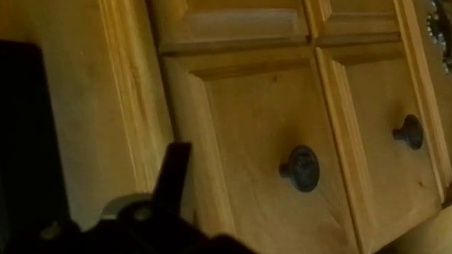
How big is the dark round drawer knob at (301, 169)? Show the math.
Actual size ≈ 2.7 cm
Edge pixels: (291, 183), (315, 154)
Apparent size = √((315 − 291)² + (183 − 154)²) = 38 px
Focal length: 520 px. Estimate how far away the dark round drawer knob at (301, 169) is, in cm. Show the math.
Depth = focal length × actual size / apparent size = 520 × 2.7 / 38 = 36.9 cm
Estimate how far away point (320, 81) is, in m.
0.407
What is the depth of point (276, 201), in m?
0.347
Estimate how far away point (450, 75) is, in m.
0.561
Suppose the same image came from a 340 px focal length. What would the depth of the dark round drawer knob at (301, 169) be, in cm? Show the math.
Depth = focal length × actual size / apparent size = 340 × 2.7 / 38 = 24.2 cm
